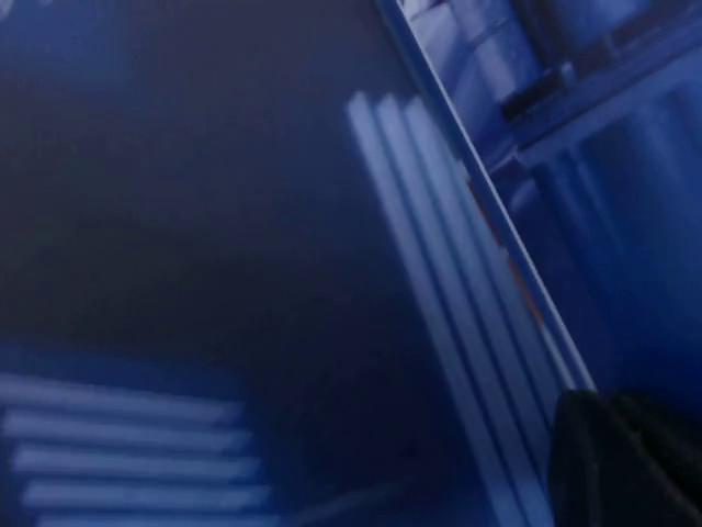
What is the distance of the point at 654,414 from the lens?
0.326 ft

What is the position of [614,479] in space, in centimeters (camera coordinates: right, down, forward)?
(3.3, 2.5, 8.1)

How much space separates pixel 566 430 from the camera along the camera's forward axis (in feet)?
0.344

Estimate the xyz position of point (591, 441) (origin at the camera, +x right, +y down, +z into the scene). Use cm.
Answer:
(3.4, 2.3, 9.2)

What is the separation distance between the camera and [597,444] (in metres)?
0.091

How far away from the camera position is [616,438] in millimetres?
91

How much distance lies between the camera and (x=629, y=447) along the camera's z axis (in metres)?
0.089

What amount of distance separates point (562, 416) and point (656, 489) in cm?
3.0

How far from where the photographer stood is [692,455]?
0.289 feet

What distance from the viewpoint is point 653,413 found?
0.099m

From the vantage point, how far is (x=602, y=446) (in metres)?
0.090

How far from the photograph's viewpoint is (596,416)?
0.099 m

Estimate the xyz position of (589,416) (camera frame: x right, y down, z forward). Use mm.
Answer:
(36, 21, 99)
